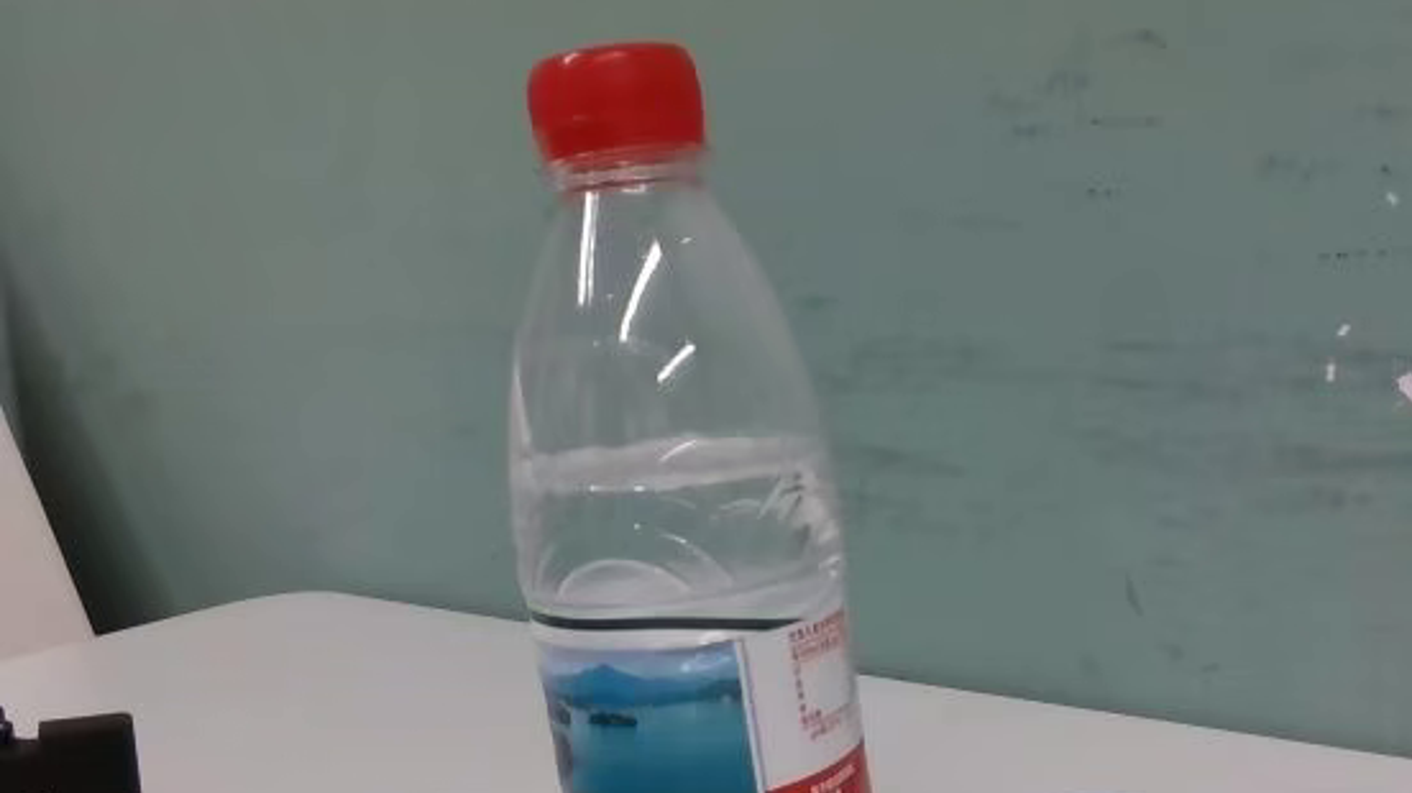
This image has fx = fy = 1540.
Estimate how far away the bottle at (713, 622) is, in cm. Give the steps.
Actual span ≈ 5.8 cm
Edge pixels: (539, 645), (843, 606)
Span in pixels = √((843 - 539)² + (645 - 606)²) = 306 px
Depth = focal length × actual span / span in pixels = 1540 × 5.8 / 306 = 29.2 cm
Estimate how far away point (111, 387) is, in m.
1.12
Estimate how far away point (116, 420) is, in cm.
112.9
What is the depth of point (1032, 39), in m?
0.54
